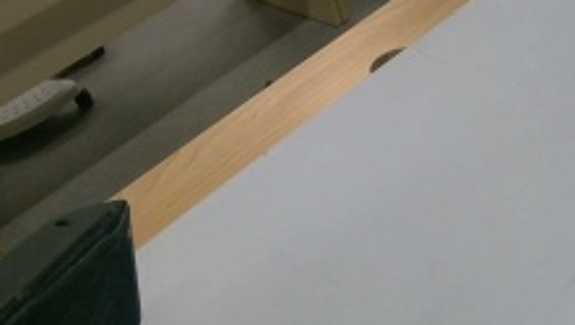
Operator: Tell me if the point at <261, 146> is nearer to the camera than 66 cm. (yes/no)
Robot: Yes
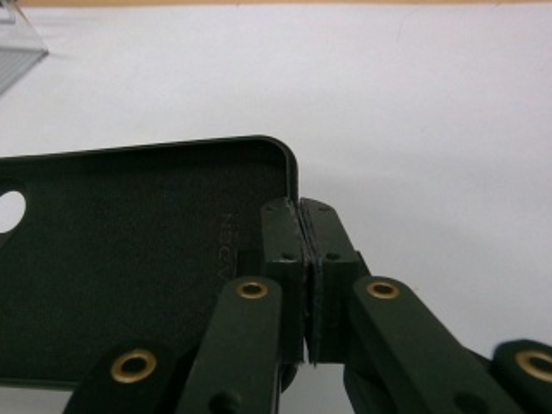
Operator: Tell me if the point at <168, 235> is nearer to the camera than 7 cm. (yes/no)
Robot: No
